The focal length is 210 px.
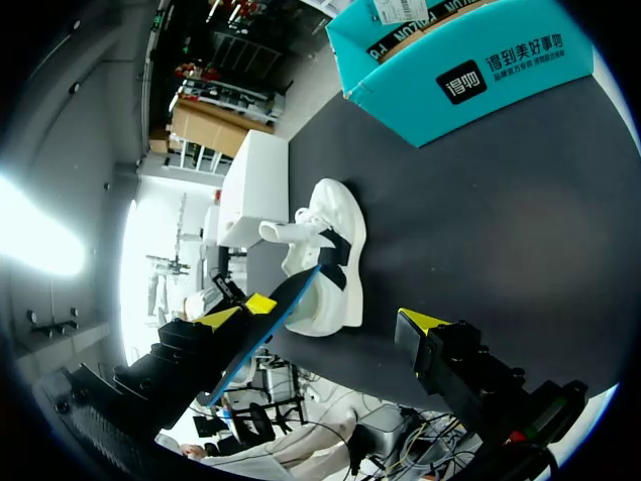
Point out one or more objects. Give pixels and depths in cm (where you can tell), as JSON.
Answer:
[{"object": "teal shoebox", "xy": [451, 59]}, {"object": "mat", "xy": [522, 201]}, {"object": "shoe", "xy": [335, 215], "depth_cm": 36.6}]

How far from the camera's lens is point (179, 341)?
2.48 inches

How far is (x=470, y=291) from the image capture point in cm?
21.3

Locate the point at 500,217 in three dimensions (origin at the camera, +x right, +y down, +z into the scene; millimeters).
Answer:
(216, -27, 189)

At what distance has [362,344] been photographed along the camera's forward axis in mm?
344

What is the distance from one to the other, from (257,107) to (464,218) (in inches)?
144.66

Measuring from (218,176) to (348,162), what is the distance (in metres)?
5.190

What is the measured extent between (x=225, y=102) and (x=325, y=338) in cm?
354.3

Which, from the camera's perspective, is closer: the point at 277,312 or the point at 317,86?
the point at 277,312

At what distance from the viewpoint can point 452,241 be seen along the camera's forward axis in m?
0.242

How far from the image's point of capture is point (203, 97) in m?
2.355

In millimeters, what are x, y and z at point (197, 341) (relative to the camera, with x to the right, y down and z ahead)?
(-47, 39, 65)

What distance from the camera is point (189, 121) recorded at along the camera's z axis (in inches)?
99.79

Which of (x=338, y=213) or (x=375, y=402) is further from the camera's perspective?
(x=375, y=402)

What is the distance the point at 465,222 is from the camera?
0.749ft

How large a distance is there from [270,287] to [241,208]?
0.920 feet

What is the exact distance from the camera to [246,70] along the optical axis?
3.357 m

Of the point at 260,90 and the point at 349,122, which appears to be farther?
the point at 260,90
